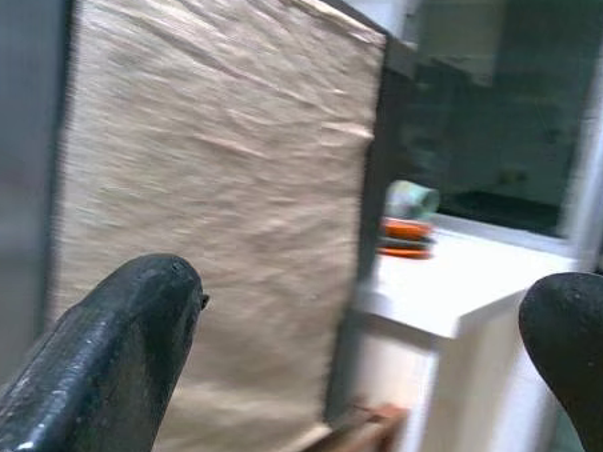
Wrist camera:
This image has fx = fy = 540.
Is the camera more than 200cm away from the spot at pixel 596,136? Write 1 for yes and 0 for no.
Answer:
0
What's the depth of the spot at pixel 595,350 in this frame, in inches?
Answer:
Around 3.1in.
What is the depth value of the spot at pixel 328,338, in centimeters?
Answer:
About 55.2cm from the camera.
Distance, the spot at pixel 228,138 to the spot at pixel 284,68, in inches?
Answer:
~3.1in
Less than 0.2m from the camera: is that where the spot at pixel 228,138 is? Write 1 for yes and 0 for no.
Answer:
0
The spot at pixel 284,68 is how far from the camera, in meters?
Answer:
Roughly 0.422m from the viewpoint.
